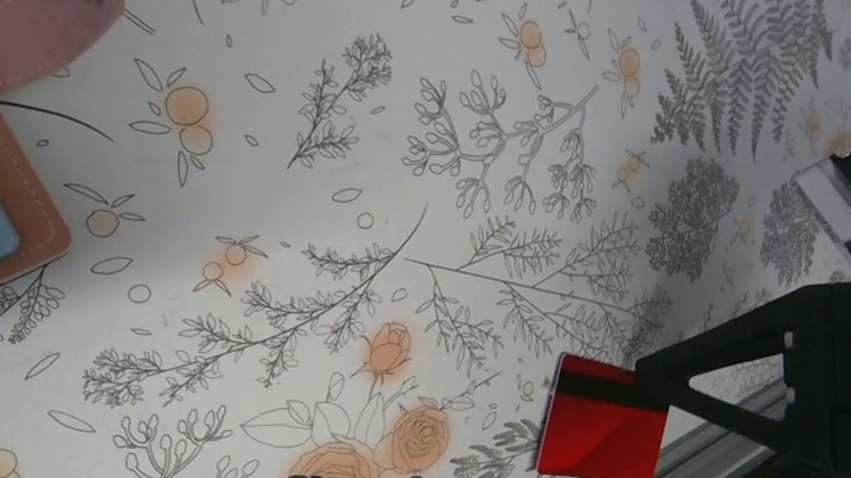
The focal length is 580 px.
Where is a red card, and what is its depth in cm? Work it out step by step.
Location: (602, 433)
Edges: (594, 476), (616, 367)
Span in the image = sqrt((616 - 594)^2 + (476 - 367)^2) = 111 px
Physical span: about 5.2 cm
Depth = focal length * physical span / span in the image = 580 * 5.2 / 111 = 27.2 cm
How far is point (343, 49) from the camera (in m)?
0.190
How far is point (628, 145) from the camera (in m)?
0.256
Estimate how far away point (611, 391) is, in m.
0.261
